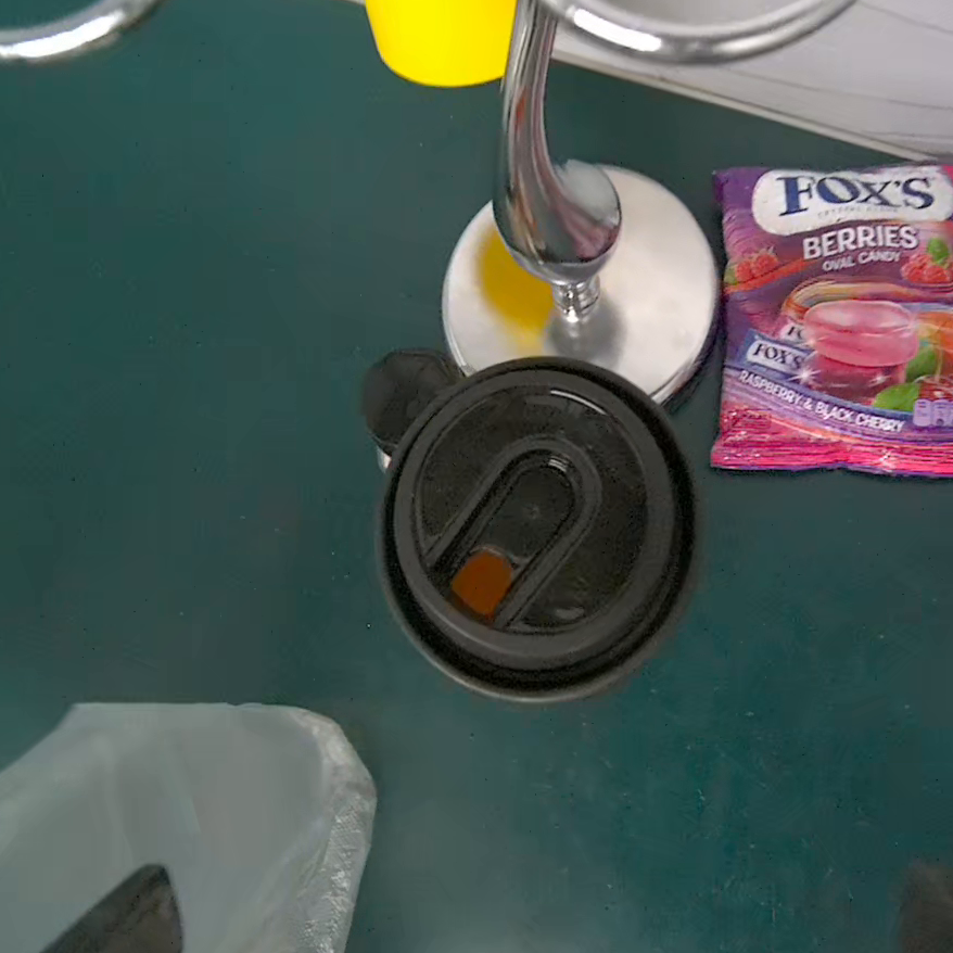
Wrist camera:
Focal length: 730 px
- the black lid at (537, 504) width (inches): 3.2
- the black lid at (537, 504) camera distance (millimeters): 192
